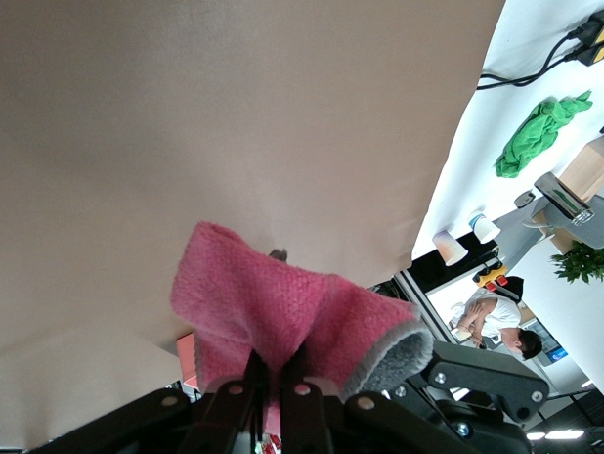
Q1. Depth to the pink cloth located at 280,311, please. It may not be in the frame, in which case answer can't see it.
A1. roughly 137 millimetres

